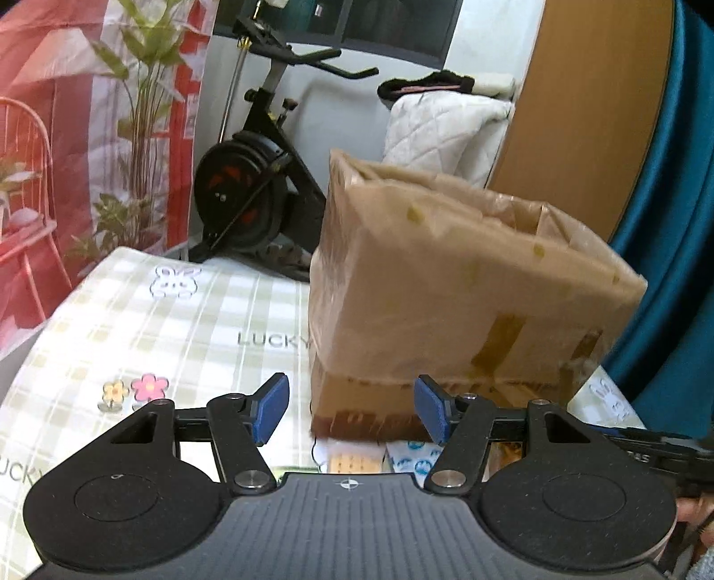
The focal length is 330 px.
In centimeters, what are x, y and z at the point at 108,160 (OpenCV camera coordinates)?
(-64.8, -37.8, 64.1)

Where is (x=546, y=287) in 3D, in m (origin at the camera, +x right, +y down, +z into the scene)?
(0.138, -0.012, 0.212)

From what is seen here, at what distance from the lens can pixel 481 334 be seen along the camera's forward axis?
237mm

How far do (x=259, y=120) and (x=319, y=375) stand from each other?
3.734ft

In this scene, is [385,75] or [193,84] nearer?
[193,84]

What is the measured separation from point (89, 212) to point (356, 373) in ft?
2.836

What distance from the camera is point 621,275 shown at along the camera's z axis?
21.4 centimetres

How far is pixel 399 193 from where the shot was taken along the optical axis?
7.14 inches

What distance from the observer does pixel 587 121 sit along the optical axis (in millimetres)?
492

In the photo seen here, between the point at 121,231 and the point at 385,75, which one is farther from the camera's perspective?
the point at 385,75

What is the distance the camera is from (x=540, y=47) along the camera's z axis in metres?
0.453

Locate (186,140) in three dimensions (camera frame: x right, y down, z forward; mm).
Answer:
(-533, -518, 869)

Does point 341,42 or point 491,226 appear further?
point 341,42

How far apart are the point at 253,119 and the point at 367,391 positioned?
1177 millimetres

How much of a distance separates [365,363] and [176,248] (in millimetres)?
1064

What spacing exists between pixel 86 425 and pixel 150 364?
0.106m

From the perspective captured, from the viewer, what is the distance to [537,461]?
0.200 feet

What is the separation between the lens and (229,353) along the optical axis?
367 millimetres

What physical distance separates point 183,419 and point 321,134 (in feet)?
4.770

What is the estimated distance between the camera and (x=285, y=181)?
1.168 metres

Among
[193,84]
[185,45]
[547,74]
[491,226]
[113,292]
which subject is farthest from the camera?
[193,84]

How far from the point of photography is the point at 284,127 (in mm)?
1349

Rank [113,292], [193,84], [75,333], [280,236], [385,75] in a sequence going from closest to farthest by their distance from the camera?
[75,333], [113,292], [193,84], [385,75], [280,236]
